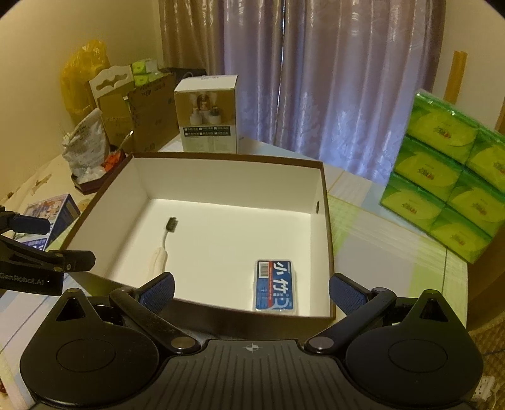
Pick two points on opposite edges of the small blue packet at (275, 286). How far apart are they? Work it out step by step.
Actual span ≈ 5.1 cm
Opposite edges: (255, 286), (293, 286)
Span in the image = 293 − 255 = 38 px
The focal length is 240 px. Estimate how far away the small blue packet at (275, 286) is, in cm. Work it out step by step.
Distance from the camera = focal length × actual span / span in the image = 240 × 5.1 / 38 = 32.2 cm
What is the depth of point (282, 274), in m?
0.317
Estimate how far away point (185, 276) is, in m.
0.348
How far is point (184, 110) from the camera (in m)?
0.465
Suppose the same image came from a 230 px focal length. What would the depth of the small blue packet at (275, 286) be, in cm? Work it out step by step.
Distance from the camera = focal length × actual span / span in the image = 230 × 5.1 / 38 = 30.9 cm
